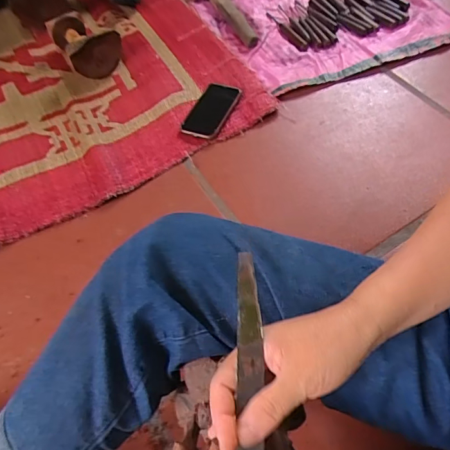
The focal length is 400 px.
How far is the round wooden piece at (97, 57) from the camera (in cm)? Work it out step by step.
Edge pixels: (65, 51), (122, 51)
Physical size across the line of sight ≈ 12.0 cm
Size in pixels = 122 − 65 = 57 px
Distance = focal length × physical size ÷ size in pixels = 400 × 12.0 ÷ 57 = 84.2 cm
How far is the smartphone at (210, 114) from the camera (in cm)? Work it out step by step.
Edge pixels: (227, 85), (195, 137)
Physical size across the line of sight ≈ 12.2 cm
Size in pixels = √((227 − 195)² + (137 − 85)²) = 61 px
Distance = focal length × physical size ÷ size in pixels = 400 × 12.2 ÷ 61 = 80.0 cm
